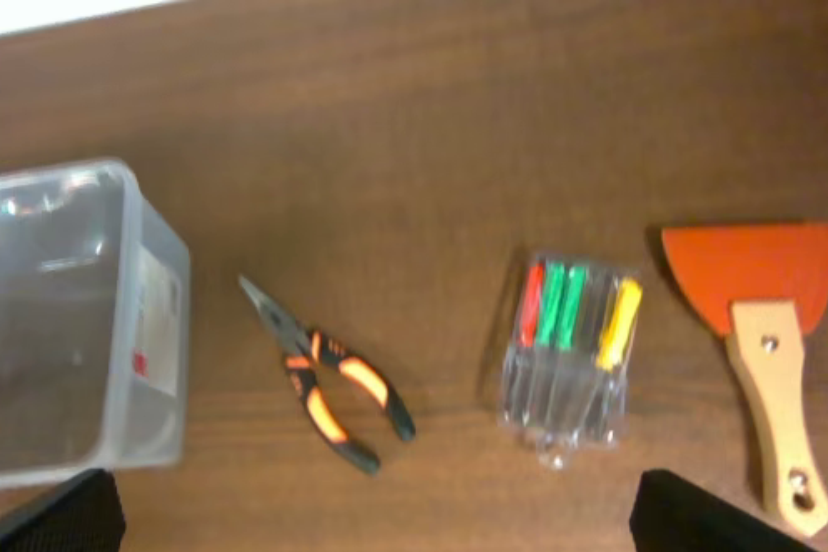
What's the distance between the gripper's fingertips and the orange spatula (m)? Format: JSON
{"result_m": 0.339}

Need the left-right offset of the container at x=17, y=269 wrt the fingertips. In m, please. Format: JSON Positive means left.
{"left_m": 0.288}

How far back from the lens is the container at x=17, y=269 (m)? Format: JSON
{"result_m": 0.434}

